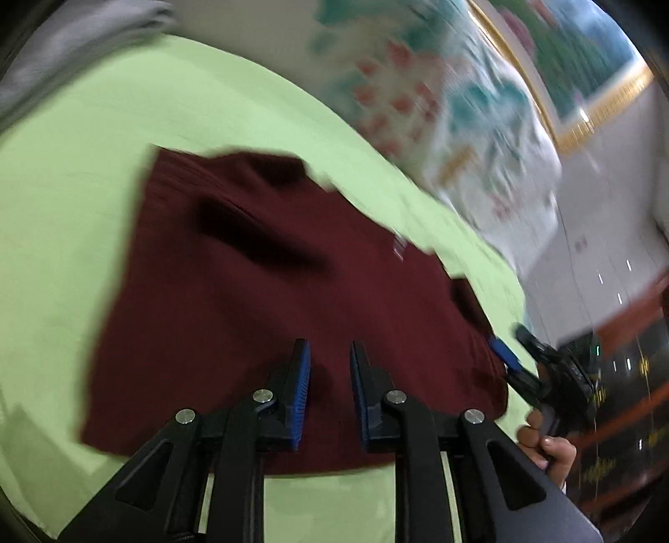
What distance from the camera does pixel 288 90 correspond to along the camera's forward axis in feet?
1.028

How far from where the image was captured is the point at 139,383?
0.099 meters

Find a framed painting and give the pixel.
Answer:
[586, 54]

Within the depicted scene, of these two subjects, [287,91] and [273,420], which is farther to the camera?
[287,91]

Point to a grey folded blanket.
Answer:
(63,54)

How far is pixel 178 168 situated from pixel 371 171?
0.308 metres

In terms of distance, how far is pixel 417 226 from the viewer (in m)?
0.421

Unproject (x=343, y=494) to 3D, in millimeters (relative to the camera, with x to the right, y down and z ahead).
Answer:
(11, 161, 144)

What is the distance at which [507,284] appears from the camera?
67.5cm

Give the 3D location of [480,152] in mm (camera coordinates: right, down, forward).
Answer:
(348, -291, 467)

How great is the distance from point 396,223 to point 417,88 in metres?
0.251

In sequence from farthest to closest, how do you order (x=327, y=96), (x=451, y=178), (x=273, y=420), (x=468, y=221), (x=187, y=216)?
(x=468, y=221), (x=451, y=178), (x=327, y=96), (x=187, y=216), (x=273, y=420)

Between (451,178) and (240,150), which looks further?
(451,178)

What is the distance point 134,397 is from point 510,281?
3.029 feet

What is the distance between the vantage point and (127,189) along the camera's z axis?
0.143m

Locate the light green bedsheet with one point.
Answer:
(75, 180)

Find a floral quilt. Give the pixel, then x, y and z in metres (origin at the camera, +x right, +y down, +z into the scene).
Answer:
[439, 96], at (0.199, -0.329, 0.348)

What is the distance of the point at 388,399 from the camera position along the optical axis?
0.240 feet

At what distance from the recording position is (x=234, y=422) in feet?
0.201

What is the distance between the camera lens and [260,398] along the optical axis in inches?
2.82

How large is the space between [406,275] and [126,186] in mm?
283

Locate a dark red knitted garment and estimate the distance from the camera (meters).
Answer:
(259, 301), 0.146 meters
